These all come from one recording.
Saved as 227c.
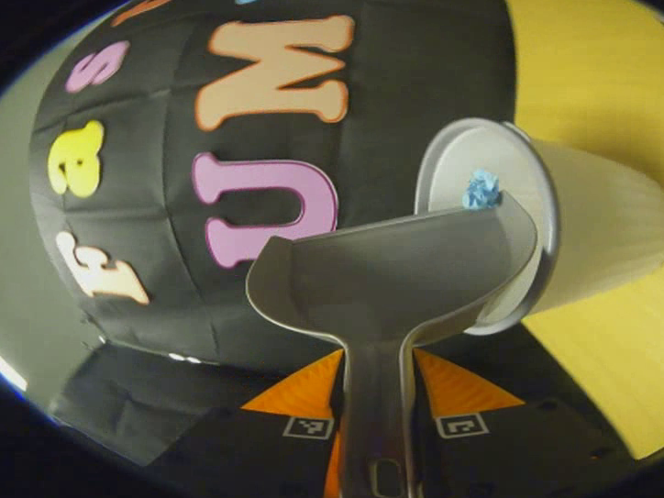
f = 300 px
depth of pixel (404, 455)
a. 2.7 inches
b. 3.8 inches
a
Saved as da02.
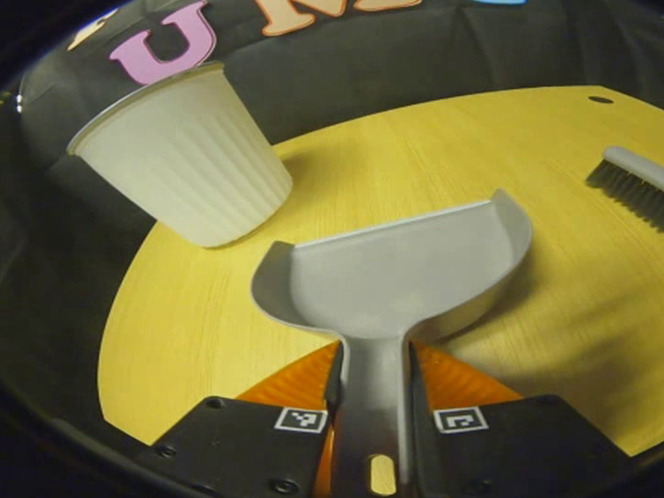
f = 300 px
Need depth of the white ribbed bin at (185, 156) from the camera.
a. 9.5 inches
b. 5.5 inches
a
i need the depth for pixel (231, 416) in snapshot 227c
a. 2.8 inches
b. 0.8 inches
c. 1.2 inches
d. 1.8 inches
a
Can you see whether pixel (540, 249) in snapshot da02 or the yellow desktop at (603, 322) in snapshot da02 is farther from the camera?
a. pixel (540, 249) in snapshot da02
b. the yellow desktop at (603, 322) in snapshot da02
a
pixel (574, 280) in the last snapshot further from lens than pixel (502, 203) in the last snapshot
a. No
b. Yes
a
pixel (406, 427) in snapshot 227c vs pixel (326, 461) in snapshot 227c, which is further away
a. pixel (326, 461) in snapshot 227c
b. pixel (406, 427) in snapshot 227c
b
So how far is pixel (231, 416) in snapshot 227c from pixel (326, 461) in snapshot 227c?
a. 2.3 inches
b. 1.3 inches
b
